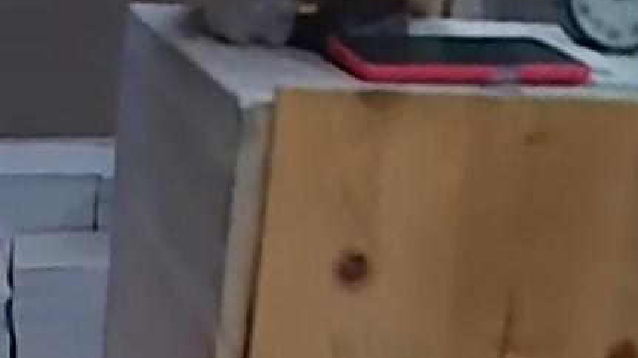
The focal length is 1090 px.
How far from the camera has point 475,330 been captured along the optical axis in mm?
653

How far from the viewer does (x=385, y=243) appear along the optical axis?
24.13 inches

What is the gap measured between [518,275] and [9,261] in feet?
4.470

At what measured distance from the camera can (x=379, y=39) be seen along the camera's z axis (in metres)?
0.744

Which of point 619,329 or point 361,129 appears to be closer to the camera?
point 361,129

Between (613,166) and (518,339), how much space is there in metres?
0.118

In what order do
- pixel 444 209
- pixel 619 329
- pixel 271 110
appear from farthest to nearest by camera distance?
pixel 619 329 → pixel 444 209 → pixel 271 110

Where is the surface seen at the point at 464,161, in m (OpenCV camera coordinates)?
(0.081, -0.010, 0.609)

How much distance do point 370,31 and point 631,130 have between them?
19.5cm

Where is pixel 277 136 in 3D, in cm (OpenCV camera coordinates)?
(-2.1, -2.2, 55.5)

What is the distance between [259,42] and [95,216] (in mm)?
1430

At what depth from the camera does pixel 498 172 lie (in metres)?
0.620

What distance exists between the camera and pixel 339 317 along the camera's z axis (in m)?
0.627

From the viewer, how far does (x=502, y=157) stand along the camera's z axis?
24.34 inches

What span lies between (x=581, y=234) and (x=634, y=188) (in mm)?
41

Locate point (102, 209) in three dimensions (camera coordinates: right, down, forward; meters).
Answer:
(-0.409, 0.058, 2.053)

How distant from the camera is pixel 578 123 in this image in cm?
62.9

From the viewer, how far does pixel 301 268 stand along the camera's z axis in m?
0.603

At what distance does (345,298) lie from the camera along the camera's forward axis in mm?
624

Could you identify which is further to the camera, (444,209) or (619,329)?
(619,329)

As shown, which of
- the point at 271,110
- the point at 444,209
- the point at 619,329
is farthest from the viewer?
the point at 619,329

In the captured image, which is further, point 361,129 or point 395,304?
point 395,304

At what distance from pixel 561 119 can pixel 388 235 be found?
120mm
